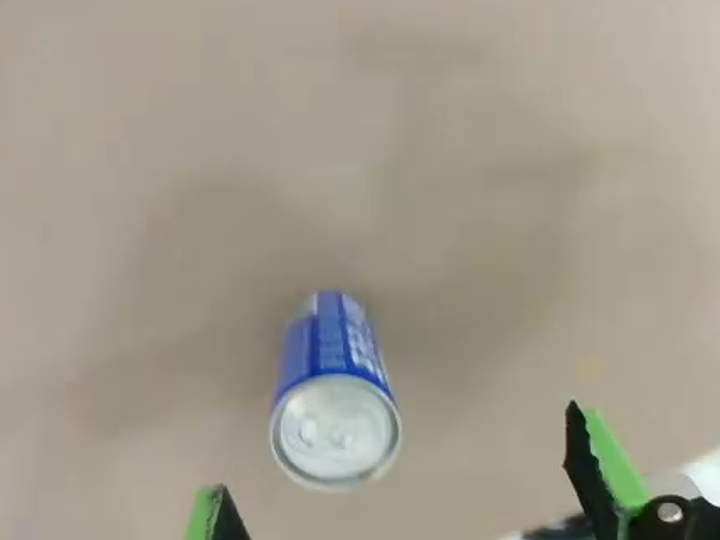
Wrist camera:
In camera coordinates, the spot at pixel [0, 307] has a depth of 34.3 centimeters.
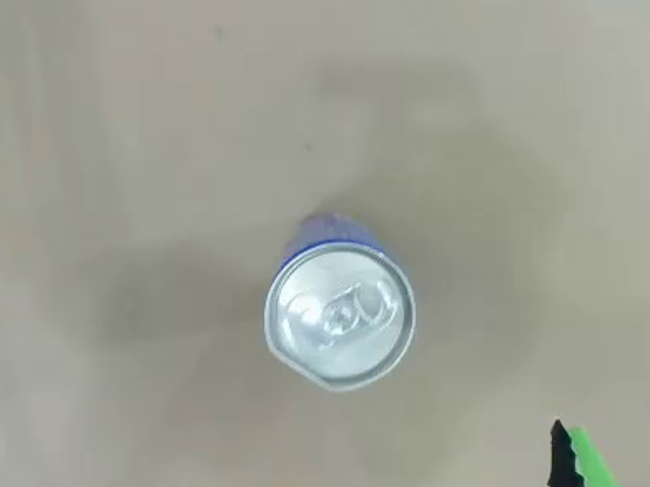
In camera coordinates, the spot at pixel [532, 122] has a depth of 32.3 centimeters.
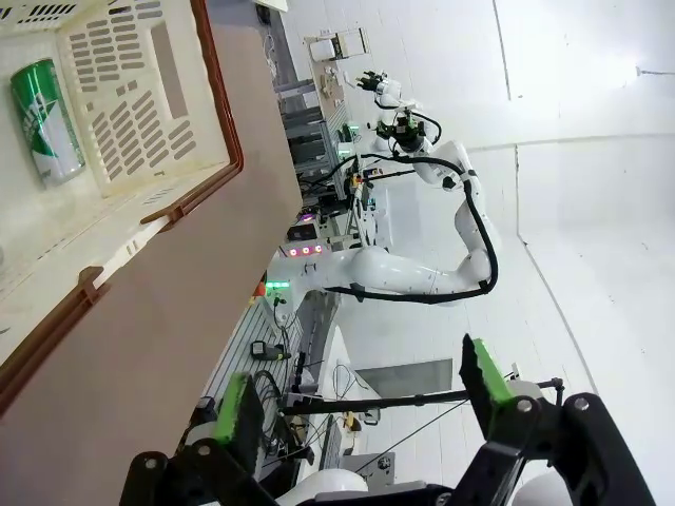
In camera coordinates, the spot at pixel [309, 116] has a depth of 295.1 centimeters.
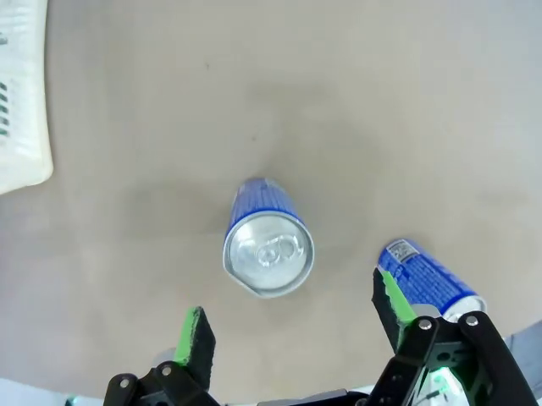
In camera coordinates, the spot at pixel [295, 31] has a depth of 25.3 centimeters.
